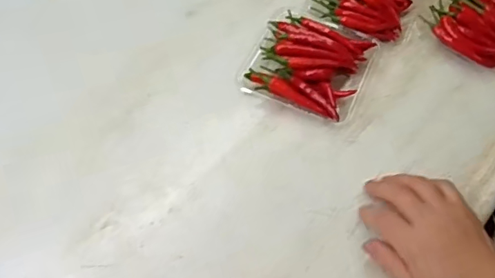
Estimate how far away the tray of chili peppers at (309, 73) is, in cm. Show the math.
Edge pixels: (258, 45), (362, 83)
True span ≈ 11.8 cm
Span in the image = √((362 - 258)² + (83 - 45)²) = 111 px
Focal length ≈ 510 px
Distance = focal length × true span / span in the image = 510 × 11.8 / 111 = 54.2 cm
